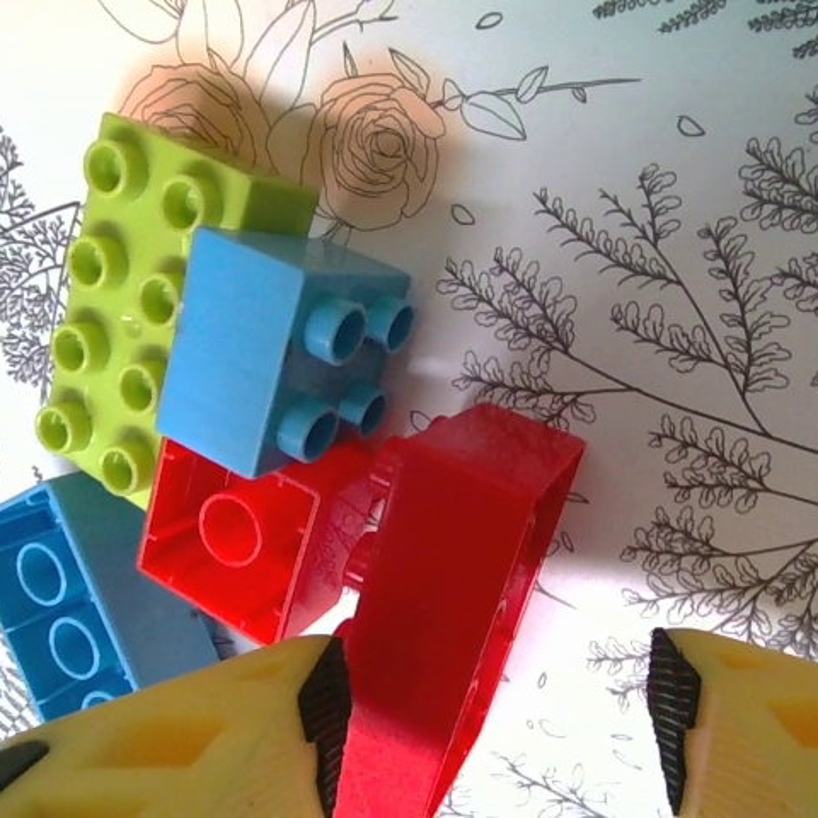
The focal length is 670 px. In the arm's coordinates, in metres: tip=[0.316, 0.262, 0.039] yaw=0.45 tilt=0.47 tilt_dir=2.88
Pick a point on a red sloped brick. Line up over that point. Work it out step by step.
Red sloped brick: pixel (452, 580)
Where the gripper would land: (499, 662)
Error right in the image ≈ -0.003 m
Error up in the image ≈ 0.014 m
Image right, in the arm's axes = (cos(yaw), sin(yaw)) = (cos(0.45), sin(0.45)) = (0.900, 0.435)
Image up, in the arm's axes = (-sin(yaw), cos(yaw)) = (-0.435, 0.900)
Move = error right × image right + error up × image up = -0.003 × (0.900, 0.435) + 0.014 × (-0.435, 0.900) = (-0.009, 0.011) m
Goal = tip + move = (0.316, 0.262) + (-0.009, 0.011) = (0.307, 0.273) m
Length of the move = √((-0.009)² + 0.011²) = 0.014 m
Lined up to begin with (within 0.02 m)? 0.014 < 0.02, so yes
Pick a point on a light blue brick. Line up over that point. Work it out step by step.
Light blue brick: pixel (273, 350)
Where the gripper would land: (499, 662)
Error right in the image ≈ -0.029 m
Error up in the image ≈ 0.044 m
Image right, in the arm's axes = (cos(yaw), sin(yaw)) = (cos(0.45), sin(0.45)) = (0.900, 0.435)
Image up, in the arm's axes = (-sin(yaw), cos(yaw)) = (-0.435, 0.900)
Move = error right × image right + error up × image up = -0.029 × (0.900, 0.435) + 0.044 × (-0.435, 0.900) = (-0.045, 0.027) m
Goal = tip + move = (0.316, 0.262) + (-0.045, 0.027) = (0.271, 0.289) m
Length of the move = √((-0.045)² + 0.027²) = 0.052 m
Lined up to begin with (within 0.02 m)? 0.052 ≥ 0.02, so no
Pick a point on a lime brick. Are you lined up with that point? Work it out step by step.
Lime brick: pixel (128, 290)
Where the gripper would land: (499, 662)
Error right in the image ≈ -0.067 m
Error up in the image ≈ 0.054 m
Image right, in the arm's axes = (cos(yaw), sin(yaw)) = (cos(0.45), sin(0.45)) = (0.900, 0.435)
Image up, in the arm's axes = (-sin(yaw), cos(yaw)) = (-0.435, 0.900)
Move = error right × image right + error up × image up = -0.067 × (0.900, 0.435) + 0.054 × (-0.435, 0.900) = (-0.084, 0.019) m
Goal = tip + move = (0.316, 0.262) + (-0.084, 0.019) = (0.232, 0.281) m
Length of the move = √((-0.084)² + 0.019²) = 0.086 m
Lined up (within 0.02 m)? 0.086 ≥ 0.02, so no
